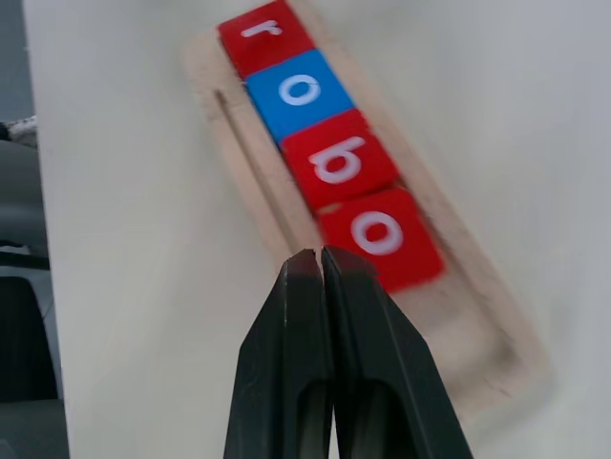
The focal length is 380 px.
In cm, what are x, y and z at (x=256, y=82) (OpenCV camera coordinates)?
(-1.7, -5.6, 14.4)

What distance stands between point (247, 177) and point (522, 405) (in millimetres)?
114

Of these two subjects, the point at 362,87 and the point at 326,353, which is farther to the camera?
the point at 362,87

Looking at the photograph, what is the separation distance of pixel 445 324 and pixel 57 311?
14.8cm

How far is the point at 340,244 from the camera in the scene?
0.12m

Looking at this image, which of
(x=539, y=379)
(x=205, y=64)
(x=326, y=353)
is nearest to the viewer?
(x=326, y=353)

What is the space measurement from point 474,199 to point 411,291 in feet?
0.14

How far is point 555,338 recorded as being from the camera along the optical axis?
11.3 cm

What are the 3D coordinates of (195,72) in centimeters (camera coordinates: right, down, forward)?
(-4.4, -6.6, 15.9)

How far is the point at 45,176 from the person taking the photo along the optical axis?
174mm

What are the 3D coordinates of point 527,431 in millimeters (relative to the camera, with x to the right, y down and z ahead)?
(66, 58, 107)

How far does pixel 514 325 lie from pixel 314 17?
0.14 m

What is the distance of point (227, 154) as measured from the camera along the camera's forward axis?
14.3cm

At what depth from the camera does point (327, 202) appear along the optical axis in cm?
12.3

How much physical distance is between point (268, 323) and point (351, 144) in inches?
3.15

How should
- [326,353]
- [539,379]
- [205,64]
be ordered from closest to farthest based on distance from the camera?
[326,353]
[539,379]
[205,64]

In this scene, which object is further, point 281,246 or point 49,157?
point 49,157

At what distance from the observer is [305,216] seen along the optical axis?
12.7 centimetres

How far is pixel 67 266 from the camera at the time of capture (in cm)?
15.7

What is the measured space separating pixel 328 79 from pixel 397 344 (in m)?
0.11

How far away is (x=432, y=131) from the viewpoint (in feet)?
0.48

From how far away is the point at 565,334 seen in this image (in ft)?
0.37
